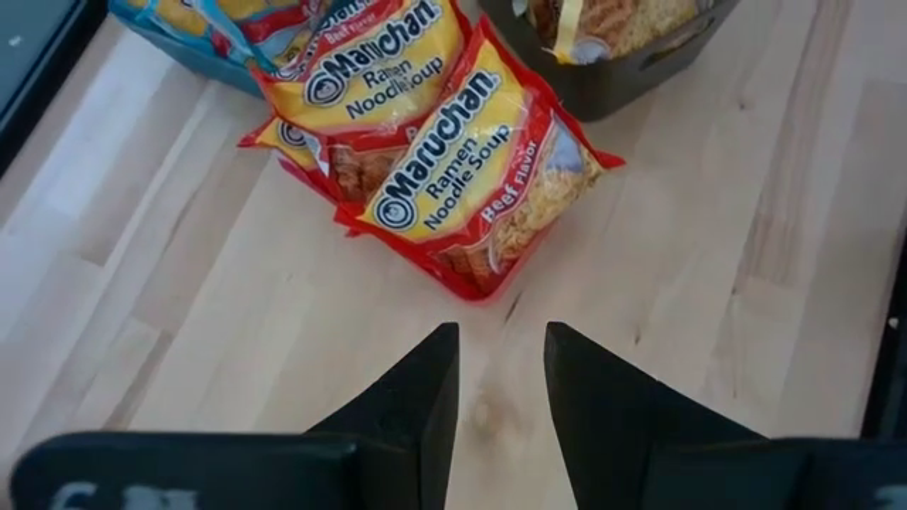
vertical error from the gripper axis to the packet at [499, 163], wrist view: Up 19 millimeters.
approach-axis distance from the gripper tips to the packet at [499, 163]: 157 millimeters.
